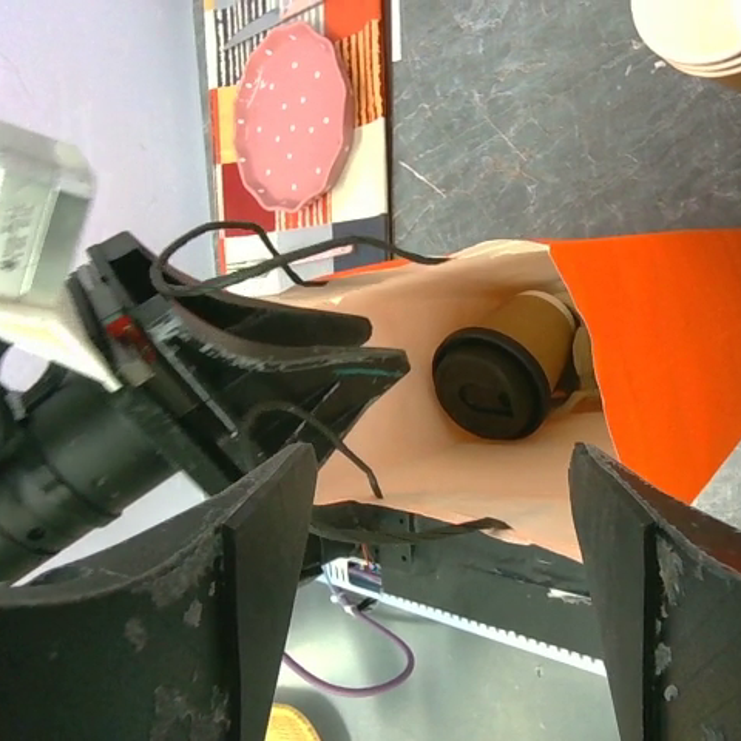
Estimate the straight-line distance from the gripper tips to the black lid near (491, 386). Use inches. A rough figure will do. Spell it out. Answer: ten inches
